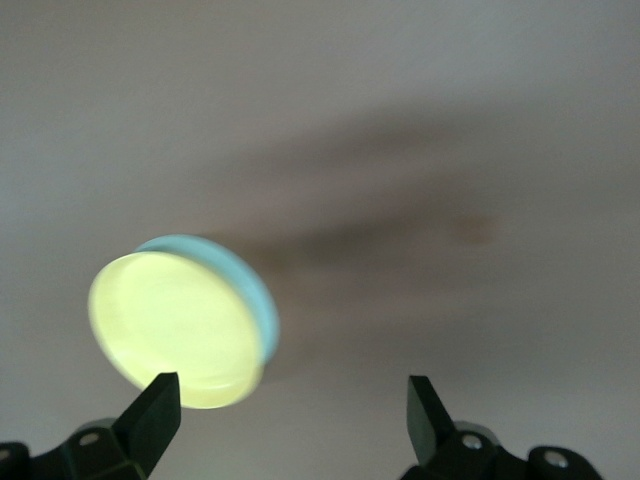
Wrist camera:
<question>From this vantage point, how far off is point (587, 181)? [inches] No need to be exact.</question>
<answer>~11 inches</answer>
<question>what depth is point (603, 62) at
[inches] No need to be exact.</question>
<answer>~10 inches</answer>
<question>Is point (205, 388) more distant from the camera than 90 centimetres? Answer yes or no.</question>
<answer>no</answer>
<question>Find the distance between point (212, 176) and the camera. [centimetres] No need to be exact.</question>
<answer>~35 centimetres</answer>
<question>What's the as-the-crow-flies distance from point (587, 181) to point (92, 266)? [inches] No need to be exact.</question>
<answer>~19 inches</answer>
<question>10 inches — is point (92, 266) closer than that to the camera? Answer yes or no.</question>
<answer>no</answer>
